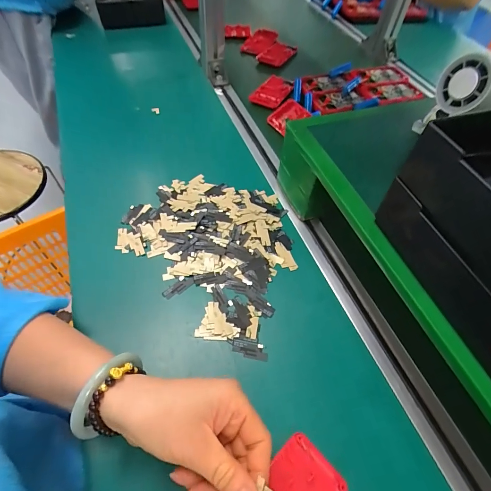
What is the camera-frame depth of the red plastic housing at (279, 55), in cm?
76.1
